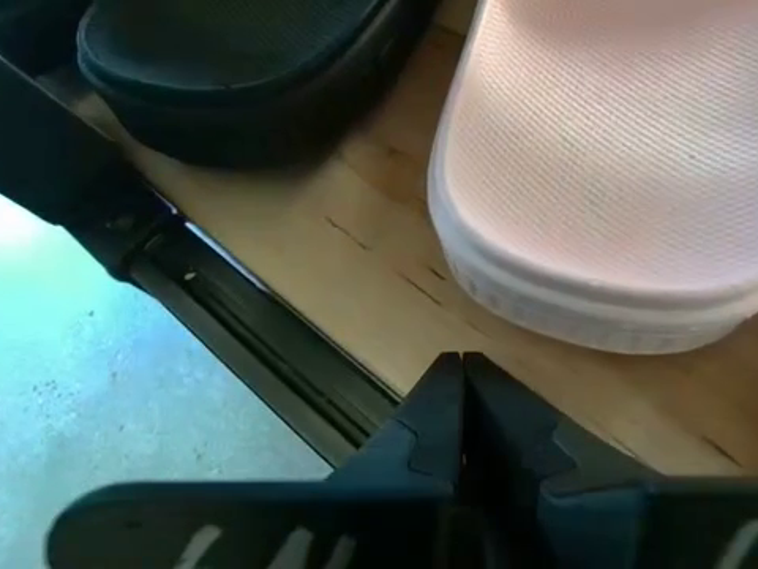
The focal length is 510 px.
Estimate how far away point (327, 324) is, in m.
0.13
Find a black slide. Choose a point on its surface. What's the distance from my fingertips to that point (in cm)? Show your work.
Where the fingertips would meet: pixel (467, 373), depth ≈ 10.9 cm
Black slide: pixel (237, 81), depth ≈ 12.1 cm
Forward = object depth − fingertip depth = 12.1 − 10.9 = 1.2 cm
Right of the fingertips ≈ -5.3 cm
Down from the fingertips ≈ -6.7 cm
Straight-line distance = √(forward² + right² + down²) = √(1.2² + (-5.3)² + (-6.7)²) = 8.6 cm
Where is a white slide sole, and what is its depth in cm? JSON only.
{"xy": [634, 163], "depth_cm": 10.0}
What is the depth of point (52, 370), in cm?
114.4
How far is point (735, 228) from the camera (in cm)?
9.1
